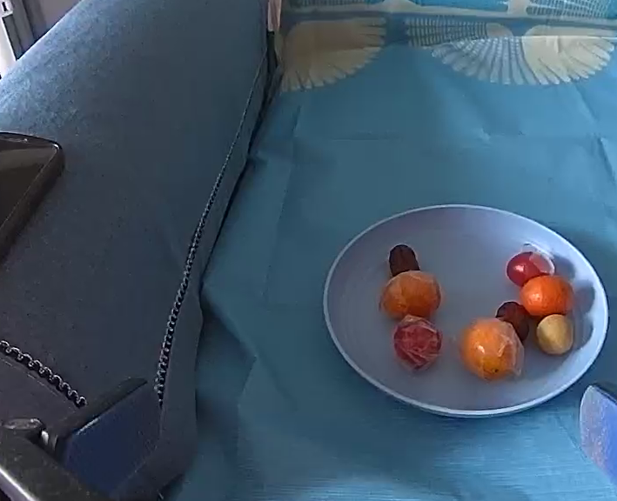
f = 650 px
The estimated depth of the point at (10, 467) from the camera is 83 mm.
In camera coordinates, the point at (370, 159) has a depth of 606 mm.
The image puts the point at (559, 298) at a depth of 418 mm.
The camera's distance to the point at (301, 118) comes out to 678 mm.
From the point at (577, 221) to the point at (597, 30) it is 346 mm.
Comparing the point at (577, 221) with the point at (310, 98), the object at greater depth is the point at (310, 98).
The estimated distance from the point at (370, 159) to the point at (310, 98) is 141 mm.
